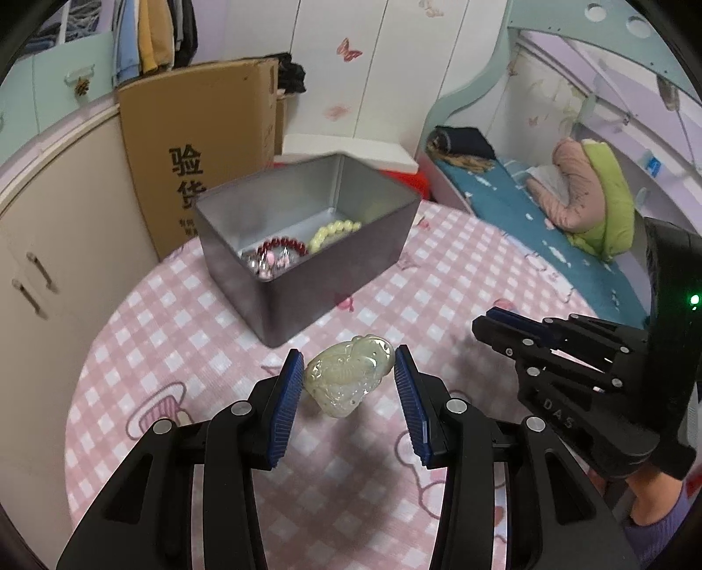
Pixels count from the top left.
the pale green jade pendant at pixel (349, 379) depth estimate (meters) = 0.111
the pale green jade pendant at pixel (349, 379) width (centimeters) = 2.9
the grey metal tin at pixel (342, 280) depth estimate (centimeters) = 17.7
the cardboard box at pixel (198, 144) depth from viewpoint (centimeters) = 59.5
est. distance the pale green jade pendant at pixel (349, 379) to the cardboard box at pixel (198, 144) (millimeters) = 781
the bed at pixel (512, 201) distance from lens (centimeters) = 110.3
